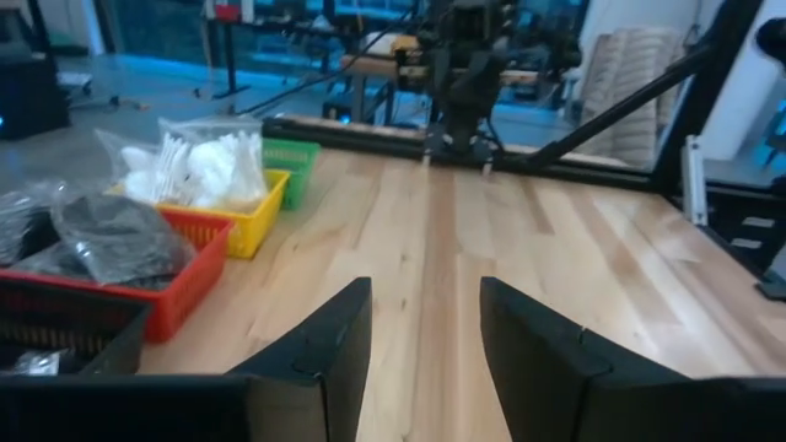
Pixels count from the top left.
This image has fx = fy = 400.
(1) How far from the camera would you say the yellow tray at (252, 225) is?
Solution: around 14.9 in
(2) Sideways move to line up with the yellow tray at (252, 225), please.
Solution: 5.8 in left
(3) So is the red tray at (205, 228) left of the fingers, or right of them?
Solution: left
(4) How far forward until the jaws are level with the red tray at (205, 228)?
Solution: around 9.7 in
